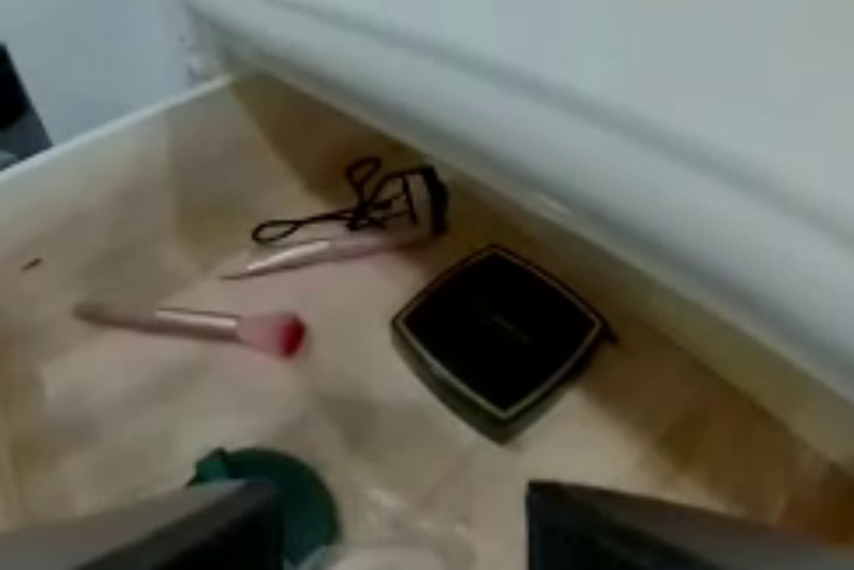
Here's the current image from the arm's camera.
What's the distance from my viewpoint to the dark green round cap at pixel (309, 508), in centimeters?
16.4 cm
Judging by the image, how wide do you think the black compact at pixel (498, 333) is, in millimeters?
65 mm
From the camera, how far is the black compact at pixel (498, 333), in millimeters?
196 mm
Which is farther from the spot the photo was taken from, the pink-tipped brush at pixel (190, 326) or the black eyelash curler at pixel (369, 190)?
The black eyelash curler
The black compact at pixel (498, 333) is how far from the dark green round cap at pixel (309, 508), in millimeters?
93 mm
